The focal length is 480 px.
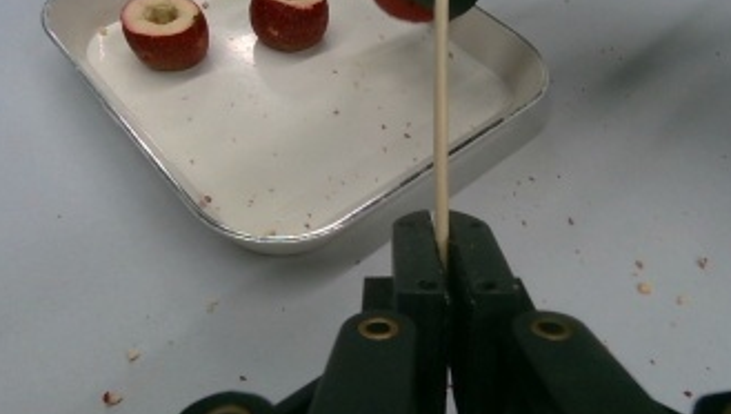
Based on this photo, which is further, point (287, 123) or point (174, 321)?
point (287, 123)

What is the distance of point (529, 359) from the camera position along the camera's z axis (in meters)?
0.061

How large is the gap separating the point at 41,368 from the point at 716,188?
23.7cm

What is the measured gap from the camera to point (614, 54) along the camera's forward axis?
238mm

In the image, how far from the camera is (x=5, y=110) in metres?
0.172

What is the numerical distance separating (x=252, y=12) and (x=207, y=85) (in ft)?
0.115

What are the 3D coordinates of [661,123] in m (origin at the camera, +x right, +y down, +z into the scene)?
(0.131, -0.037, 0.208)

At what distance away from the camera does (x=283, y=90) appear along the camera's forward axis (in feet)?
0.619

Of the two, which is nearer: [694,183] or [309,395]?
[309,395]

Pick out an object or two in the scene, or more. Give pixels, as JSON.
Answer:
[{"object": "thin wooden skewer", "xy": [441, 125]}]

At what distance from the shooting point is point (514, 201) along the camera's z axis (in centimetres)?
17.2

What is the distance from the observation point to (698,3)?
0.926 ft

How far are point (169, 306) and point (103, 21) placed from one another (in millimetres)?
130

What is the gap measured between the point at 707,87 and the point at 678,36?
0.043 metres

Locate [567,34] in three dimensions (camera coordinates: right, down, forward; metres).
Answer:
(0.103, -0.088, 0.244)

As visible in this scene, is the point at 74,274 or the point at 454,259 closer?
the point at 454,259

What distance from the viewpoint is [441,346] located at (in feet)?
0.251

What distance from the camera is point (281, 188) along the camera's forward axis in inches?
6.32
